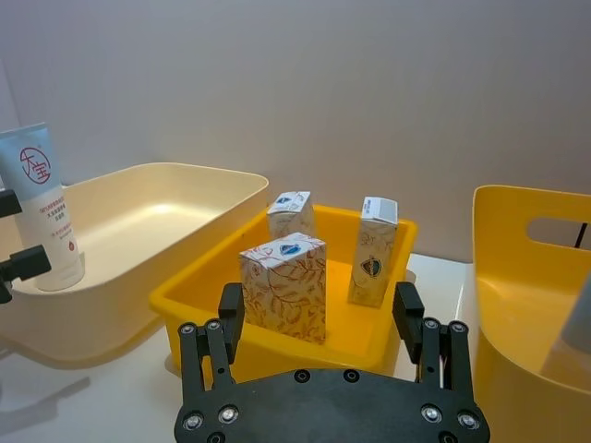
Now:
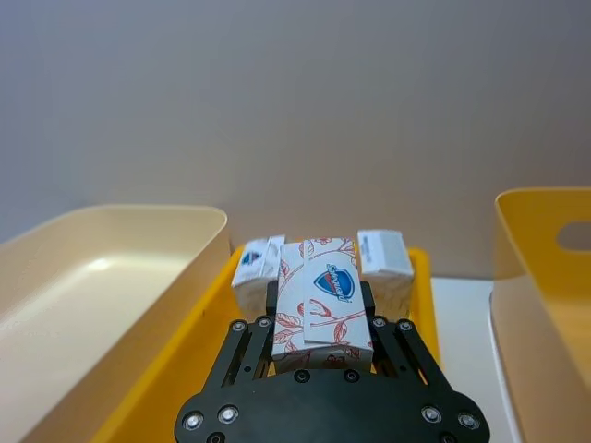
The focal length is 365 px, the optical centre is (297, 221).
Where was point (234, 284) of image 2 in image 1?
[269, 213]
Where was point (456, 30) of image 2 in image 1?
[465, 56]
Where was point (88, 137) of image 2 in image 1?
[170, 105]
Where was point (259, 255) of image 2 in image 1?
[290, 199]
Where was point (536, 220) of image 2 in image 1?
[510, 211]
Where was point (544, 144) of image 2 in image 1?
[526, 154]
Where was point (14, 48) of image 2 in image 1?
[130, 32]
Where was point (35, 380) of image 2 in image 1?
[112, 272]
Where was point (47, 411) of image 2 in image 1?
[140, 263]
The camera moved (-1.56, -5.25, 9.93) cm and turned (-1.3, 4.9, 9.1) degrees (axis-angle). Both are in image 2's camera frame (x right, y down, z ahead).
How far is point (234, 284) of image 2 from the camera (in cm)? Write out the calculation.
Match in image 1: (269, 213)
Lens distortion: small
Without the rotation = (269, 213) rotated by (1.3, -4.9, -9.1) degrees = (236, 212)
Disparity in y = 212 - 284 = -72 px
Pixels from centre = 212 - 221 = -9 px
Depth = (focal length · move down - pixels from centre · move ahead) / disparity = (365 · (-5.25) - (-9) · 9.93) / (-72) = (-1916.25 - (-89.37)) / (-72) = -1826.88 / (-72) = 25.4 cm
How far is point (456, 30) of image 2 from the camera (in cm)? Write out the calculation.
Match in image 1: (465, 56)
Lens distortion: small
Without the rotation = (465, 56) rotated by (1.3, -4.9, -9.1) degrees = (402, 30)
Disparity in x = 402 - 456 = -54 px
Pixels from centre = 402 - 297 = 105 px
Depth = (focal length · move right - pixels from centre · move ahead) / disparity = (365 · (-1.56) - 105 · 9.93) / (-54) = (-569.4 - 1042.65) / (-54) = -1612.05 / (-54) = 29.9 cm
